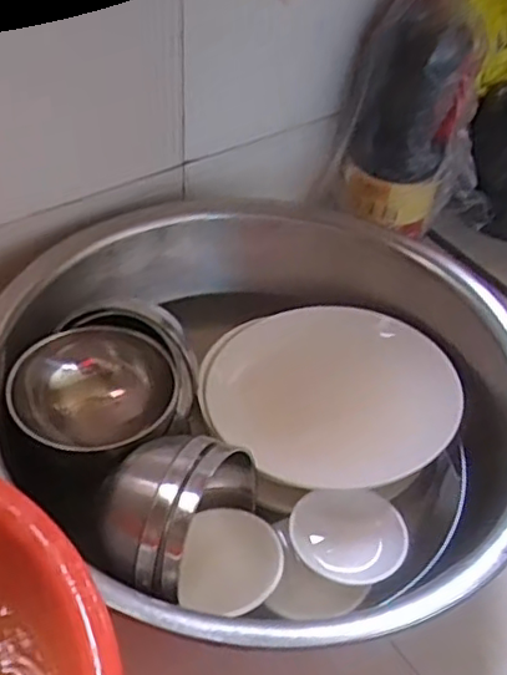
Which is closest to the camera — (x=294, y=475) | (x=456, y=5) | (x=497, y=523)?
(x=497, y=523)

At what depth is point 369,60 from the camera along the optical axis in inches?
29.77

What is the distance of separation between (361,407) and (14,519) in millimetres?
304

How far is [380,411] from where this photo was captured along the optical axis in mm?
629

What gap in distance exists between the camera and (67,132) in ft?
2.41

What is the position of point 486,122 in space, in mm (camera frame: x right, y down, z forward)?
(265, -242, 880)

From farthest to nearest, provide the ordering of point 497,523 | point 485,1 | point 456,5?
1. point 485,1
2. point 456,5
3. point 497,523

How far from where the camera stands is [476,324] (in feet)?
2.14

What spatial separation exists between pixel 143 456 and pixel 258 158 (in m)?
0.38

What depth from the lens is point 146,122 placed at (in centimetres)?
72.3

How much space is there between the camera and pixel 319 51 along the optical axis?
2.522 ft

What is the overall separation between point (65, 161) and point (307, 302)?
27.5 centimetres

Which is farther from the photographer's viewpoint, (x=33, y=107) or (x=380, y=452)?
(x=33, y=107)

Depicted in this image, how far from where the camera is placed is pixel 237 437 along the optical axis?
628 millimetres

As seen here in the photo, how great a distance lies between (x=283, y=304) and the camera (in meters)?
0.77

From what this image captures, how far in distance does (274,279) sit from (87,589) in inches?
15.81

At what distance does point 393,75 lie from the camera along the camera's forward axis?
750 millimetres

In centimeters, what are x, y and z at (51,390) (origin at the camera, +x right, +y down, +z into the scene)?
(-16.6, 4.4, 60.2)

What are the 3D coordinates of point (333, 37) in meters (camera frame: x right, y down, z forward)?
(0.078, -0.293, 0.767)

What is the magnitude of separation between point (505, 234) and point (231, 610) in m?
0.58

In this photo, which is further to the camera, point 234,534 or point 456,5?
point 456,5

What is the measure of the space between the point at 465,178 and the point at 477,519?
1.489 ft

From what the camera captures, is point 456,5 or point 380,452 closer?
point 380,452
